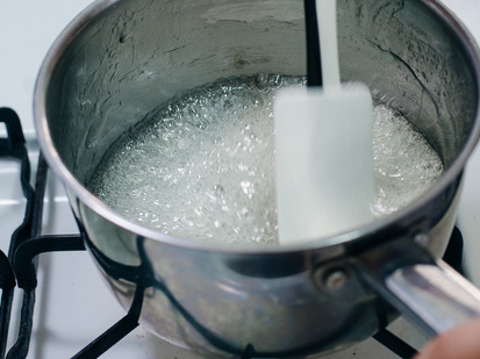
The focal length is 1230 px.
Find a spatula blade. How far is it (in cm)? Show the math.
Pixel: (323, 160)
Edges: (317, 238), (328, 87)
Size in pixels = √((328 − 317)² + (238 − 87)²) = 151 px
Real size ≈ 6.0 cm
Depth = focal length × real size ÷ size in pixels = 1230 × 6.0 ÷ 151 = 48.9 cm
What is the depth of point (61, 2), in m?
0.646
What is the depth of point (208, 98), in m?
0.592
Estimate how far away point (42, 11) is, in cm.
64.2
